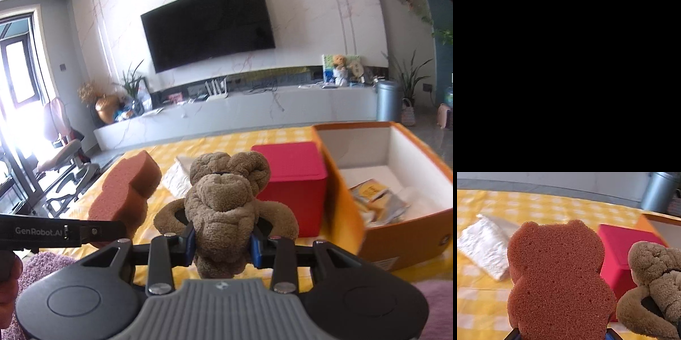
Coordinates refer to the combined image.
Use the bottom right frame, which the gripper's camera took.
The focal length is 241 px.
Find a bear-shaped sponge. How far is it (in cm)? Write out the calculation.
Location: (558, 294)
Edges: (508, 297), (614, 294)
Apparent size = √((614 − 508)² + (297 − 294)²) = 106 px
Physical size ≈ 6.6 cm
Distance = focal length × physical size / apparent size = 241 × 6.6 / 106 = 15.0 cm
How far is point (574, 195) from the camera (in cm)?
183.2
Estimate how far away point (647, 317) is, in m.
0.19
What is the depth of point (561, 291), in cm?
14.8
